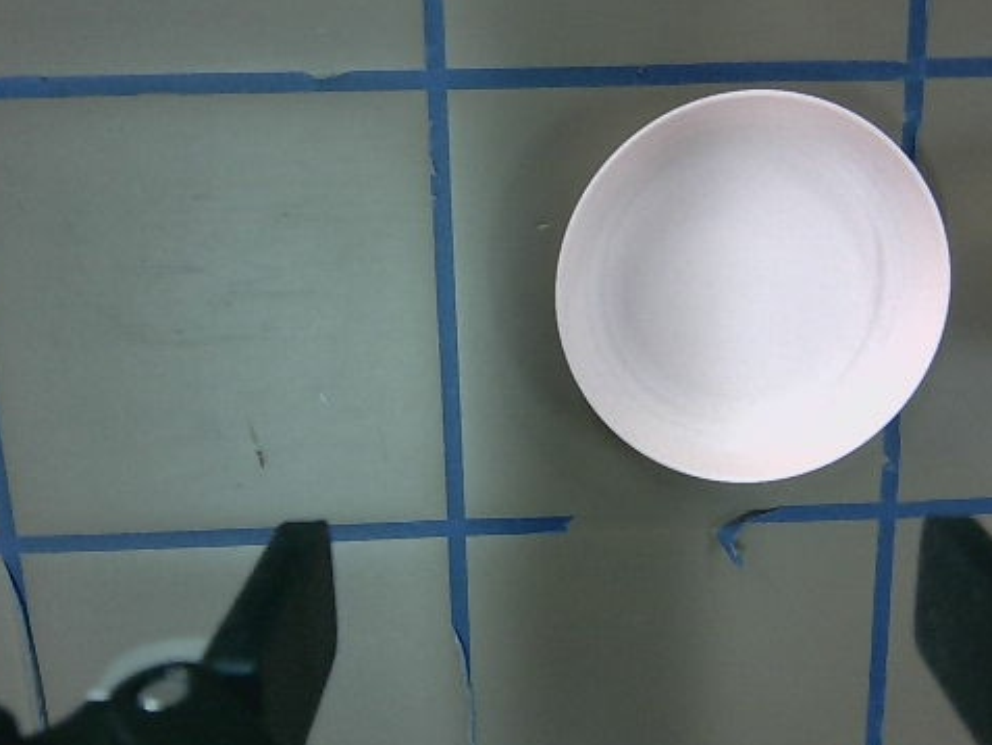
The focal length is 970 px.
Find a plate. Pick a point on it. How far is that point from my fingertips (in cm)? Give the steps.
Where the fingertips would meet: at (623, 542), depth ≈ 15.9 cm
Plate: at (755, 288), depth ≈ 49.7 cm
Forward = object depth - fingertip depth = 49.7 - 15.9 = 33.8 cm
Right of the fingertips ≈ 9.2 cm
Down from the fingertips ≈ -4.8 cm
Straight-line distance = sqrt(forward^2 + right^2 + down^2) = sqrt(33.8^2 + 9.2^2 + (-4.8)^2) = 35.4 cm
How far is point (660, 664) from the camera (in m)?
0.549
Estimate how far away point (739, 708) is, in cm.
55.8
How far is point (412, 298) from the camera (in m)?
0.494
